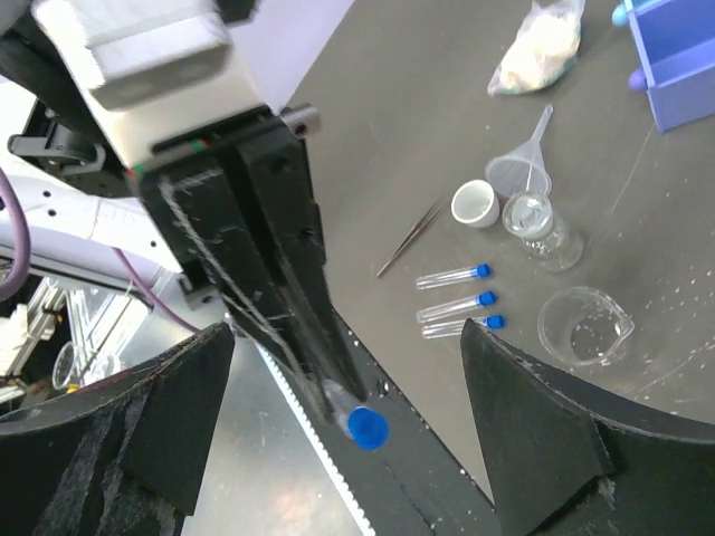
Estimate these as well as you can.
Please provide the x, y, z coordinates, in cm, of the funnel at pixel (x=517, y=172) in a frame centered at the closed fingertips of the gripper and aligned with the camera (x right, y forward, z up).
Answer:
(15.8, 27.2, 11.6)
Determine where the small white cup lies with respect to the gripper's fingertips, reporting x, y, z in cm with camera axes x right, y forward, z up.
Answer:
(12.3, 29.5, 8.9)
